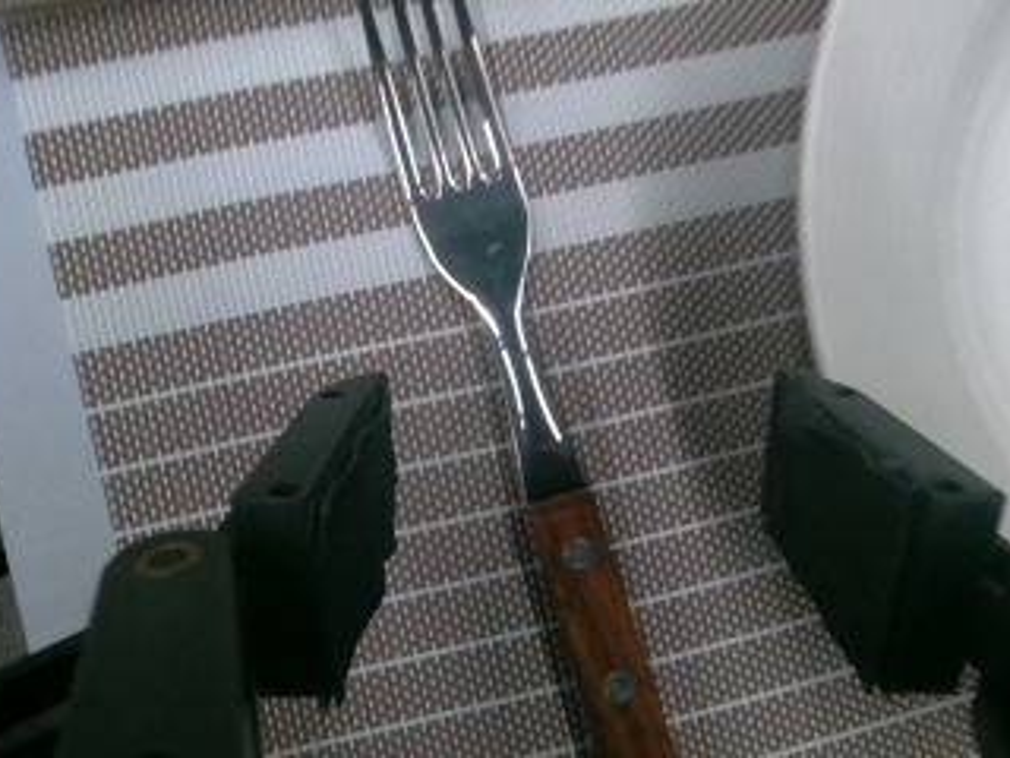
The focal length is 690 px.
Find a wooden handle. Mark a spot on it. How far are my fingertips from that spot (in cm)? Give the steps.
Where the fingertips would meet: at (573, 418), depth: about 11.2 cm
Wooden handle: at (607, 652), depth: about 13.6 cm
Ahead = object depth - fingertip depth = 13.6 - 11.2 = 2.4 cm
Right of the fingertips: about 0.9 cm
Down from the fingertips: about 4.8 cm
Straight-line distance = sqrt(ahead^2 + right^2 + down^2) = sqrt(2.4^2 + 0.9^2 + 4.8^2) = 5.4 cm
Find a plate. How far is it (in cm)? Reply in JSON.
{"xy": [995, 172], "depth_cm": 14.0}
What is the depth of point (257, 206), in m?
0.139
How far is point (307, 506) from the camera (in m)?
0.068
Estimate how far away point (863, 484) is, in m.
0.076
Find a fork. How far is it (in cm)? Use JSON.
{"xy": [459, 172], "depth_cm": 14.1}
